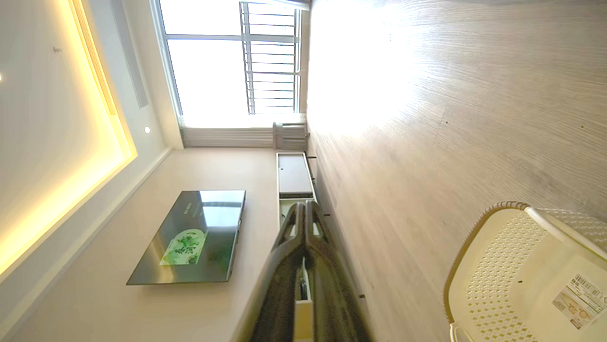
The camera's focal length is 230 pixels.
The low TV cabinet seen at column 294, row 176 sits 239 centimetres from the camera.
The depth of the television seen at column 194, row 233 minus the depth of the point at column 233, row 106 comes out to -199 centimetres.
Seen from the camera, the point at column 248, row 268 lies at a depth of 192 centimetres.
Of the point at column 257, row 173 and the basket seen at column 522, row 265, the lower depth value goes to the basket seen at column 522, row 265.
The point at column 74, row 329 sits 153 centimetres from the camera.
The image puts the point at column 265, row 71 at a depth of 381 centimetres.
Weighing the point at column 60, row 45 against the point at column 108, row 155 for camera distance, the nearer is the point at column 60, row 45.
